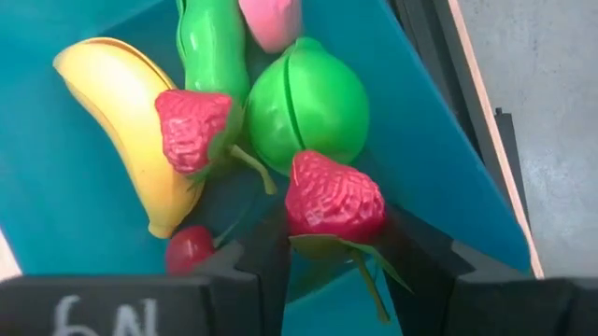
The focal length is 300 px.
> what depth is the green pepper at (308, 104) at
About 9.7 cm from the camera.
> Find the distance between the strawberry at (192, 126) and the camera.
Close to 9.9 cm.
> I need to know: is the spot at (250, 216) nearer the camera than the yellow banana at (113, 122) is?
No
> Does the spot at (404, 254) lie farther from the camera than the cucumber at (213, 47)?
No
